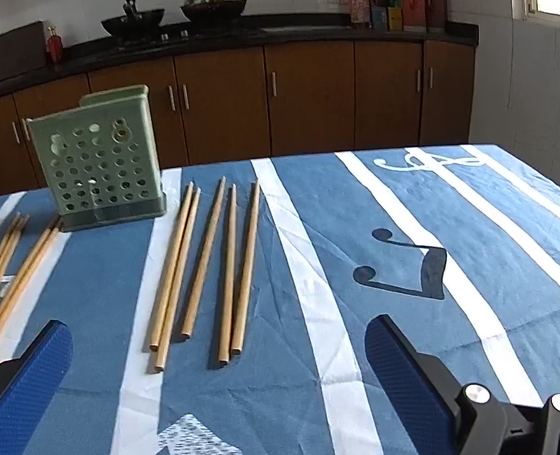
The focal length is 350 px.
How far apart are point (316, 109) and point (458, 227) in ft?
4.201

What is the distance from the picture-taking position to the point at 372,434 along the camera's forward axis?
0.179m

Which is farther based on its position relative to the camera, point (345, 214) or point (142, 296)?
point (345, 214)

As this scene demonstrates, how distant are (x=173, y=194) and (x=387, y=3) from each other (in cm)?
192.9

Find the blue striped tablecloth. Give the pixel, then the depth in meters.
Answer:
[392, 278], 0.294 meters

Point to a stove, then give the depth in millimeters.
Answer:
(167,37), 1371 millimeters

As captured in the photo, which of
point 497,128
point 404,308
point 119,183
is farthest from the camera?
point 497,128

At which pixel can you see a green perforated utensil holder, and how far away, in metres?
[102, 166], 0.335 metres

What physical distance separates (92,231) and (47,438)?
25.2 centimetres

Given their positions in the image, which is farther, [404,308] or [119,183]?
[119,183]

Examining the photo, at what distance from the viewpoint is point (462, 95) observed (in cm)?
162.6

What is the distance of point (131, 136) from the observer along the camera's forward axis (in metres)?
0.326

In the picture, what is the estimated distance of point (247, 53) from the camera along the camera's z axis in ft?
4.356

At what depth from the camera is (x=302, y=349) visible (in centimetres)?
23.4

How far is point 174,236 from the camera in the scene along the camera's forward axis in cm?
34.3

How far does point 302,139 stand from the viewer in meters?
1.589

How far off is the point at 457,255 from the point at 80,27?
2.072 m

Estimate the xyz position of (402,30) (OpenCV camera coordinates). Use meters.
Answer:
(0.724, -1.070, 1.659)

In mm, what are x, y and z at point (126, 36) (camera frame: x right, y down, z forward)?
(-682, -901, 1358)

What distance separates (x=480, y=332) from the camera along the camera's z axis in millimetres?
235
